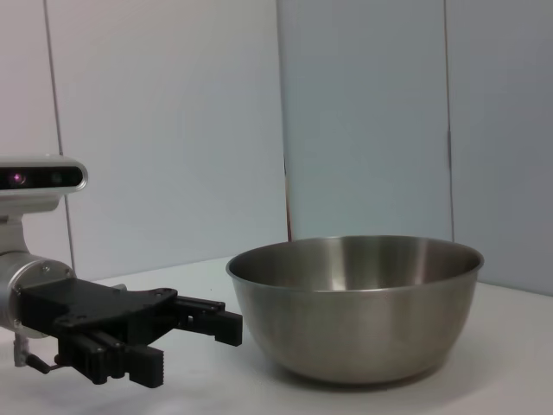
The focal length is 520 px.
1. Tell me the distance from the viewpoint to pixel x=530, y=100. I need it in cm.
60.4cm
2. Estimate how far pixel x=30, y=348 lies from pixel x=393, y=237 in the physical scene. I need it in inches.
15.3in
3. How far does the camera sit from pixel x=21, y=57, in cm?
75.5cm
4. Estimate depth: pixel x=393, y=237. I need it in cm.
53.3cm
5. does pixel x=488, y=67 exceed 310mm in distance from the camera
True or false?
true
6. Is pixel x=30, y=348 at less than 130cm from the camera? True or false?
true
